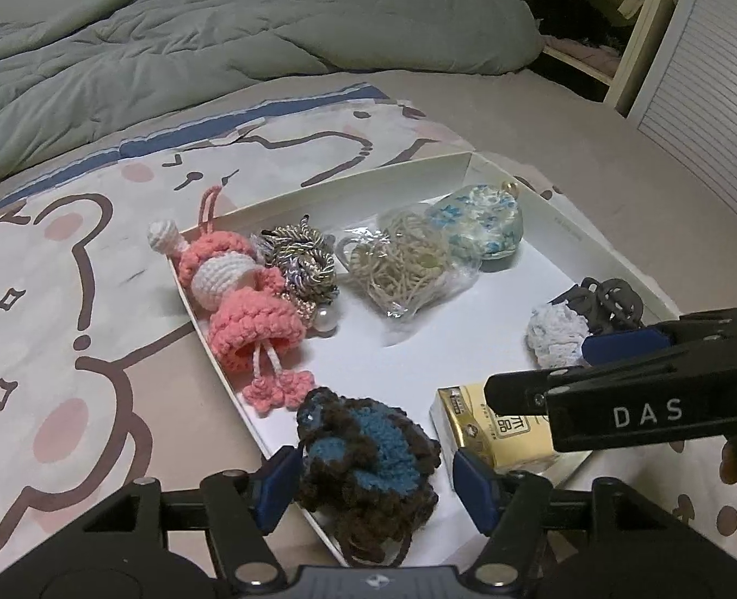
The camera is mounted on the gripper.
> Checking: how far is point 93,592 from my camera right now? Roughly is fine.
4 cm
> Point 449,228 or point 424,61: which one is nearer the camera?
point 449,228
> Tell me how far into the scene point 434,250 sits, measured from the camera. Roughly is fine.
30 cm
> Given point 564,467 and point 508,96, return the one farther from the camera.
point 508,96
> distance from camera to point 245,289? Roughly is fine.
24 cm
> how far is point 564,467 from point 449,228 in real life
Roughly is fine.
21 cm
